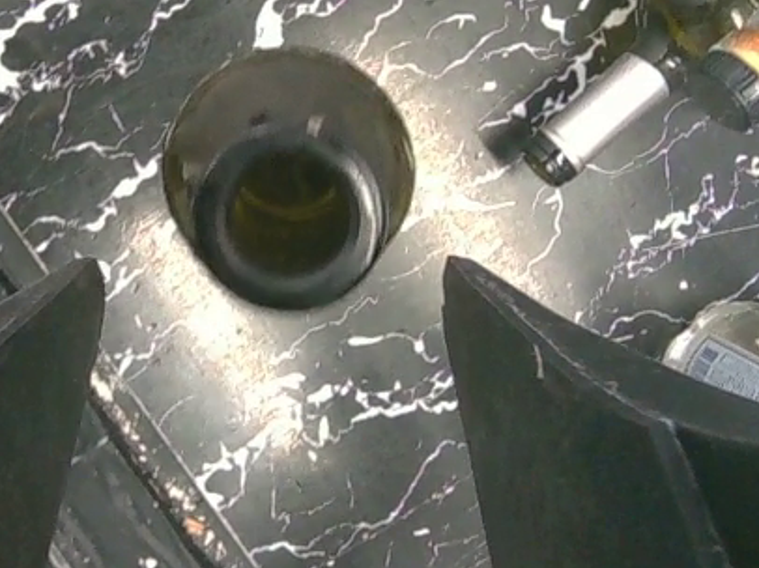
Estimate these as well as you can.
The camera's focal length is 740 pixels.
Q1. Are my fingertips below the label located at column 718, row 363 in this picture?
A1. No

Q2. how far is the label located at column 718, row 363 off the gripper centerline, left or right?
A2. 22.0 cm to the right

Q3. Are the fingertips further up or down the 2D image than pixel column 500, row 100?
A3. Down

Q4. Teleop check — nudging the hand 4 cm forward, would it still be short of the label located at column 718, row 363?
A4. Yes

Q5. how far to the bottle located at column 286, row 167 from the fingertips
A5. About 4.4 cm

